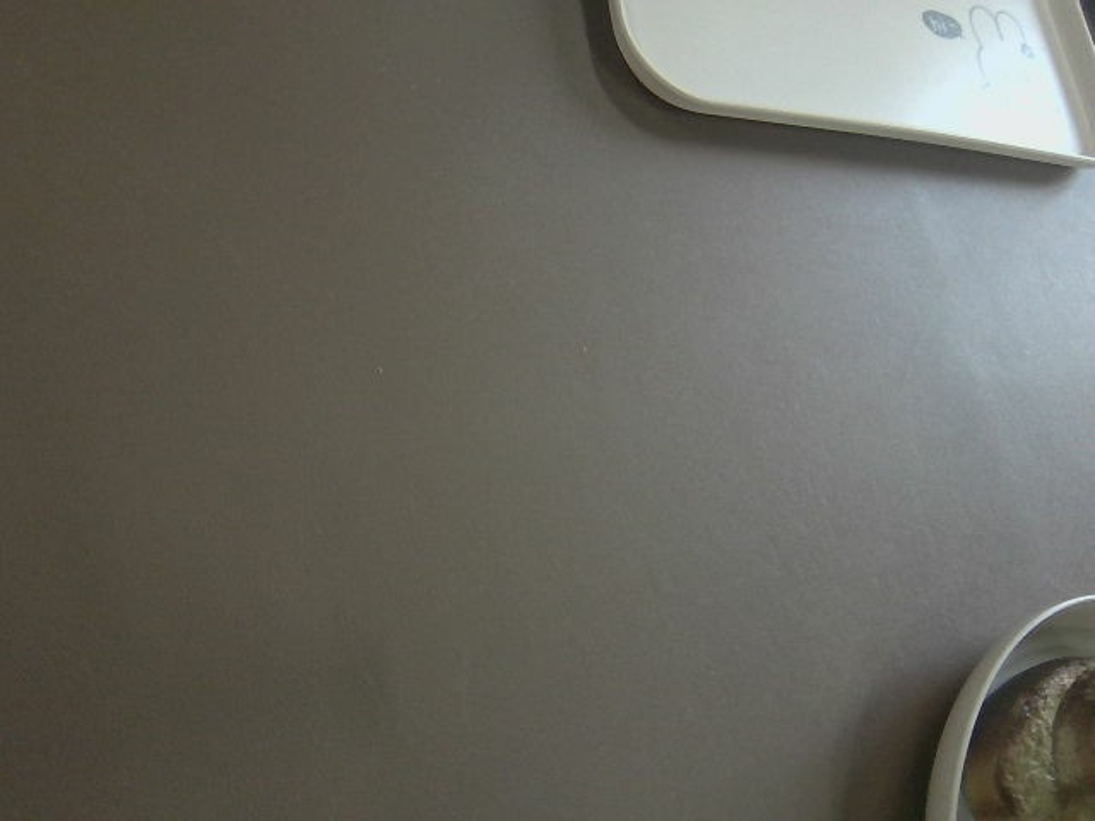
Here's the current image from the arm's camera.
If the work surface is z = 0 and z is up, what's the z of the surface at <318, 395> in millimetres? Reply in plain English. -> It's 0 millimetres up.
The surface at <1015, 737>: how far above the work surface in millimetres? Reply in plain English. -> Its height is 24 millimetres.
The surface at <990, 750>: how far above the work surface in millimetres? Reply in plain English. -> It's 18 millimetres up.
